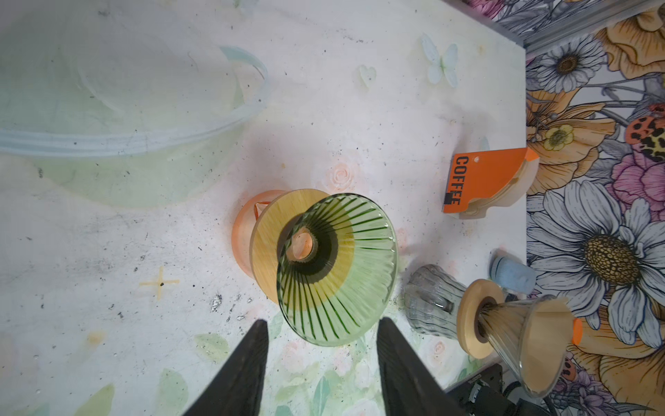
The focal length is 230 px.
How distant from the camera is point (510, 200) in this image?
40.3cm

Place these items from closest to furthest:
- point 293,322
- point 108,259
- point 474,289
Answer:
point 293,322, point 108,259, point 474,289

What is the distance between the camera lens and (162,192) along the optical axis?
242 millimetres

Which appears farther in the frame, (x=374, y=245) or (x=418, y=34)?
(x=418, y=34)

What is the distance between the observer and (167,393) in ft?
0.800

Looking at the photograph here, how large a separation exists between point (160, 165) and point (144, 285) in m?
0.115

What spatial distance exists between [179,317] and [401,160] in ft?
1.211

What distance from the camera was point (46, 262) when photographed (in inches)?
7.99

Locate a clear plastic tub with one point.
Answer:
(108, 146)

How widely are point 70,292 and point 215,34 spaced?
0.281 meters

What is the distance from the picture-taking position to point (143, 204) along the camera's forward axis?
23.5 centimetres

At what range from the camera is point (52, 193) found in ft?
0.672

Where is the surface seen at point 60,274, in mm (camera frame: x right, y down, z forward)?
(-234, 62, 207)

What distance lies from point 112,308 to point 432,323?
15.69 inches

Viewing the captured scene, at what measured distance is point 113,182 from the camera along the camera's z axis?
224mm

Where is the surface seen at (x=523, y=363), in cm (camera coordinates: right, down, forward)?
(21.0, 16.1, 24.6)

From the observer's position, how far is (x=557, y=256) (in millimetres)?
611

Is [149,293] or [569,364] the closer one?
[149,293]
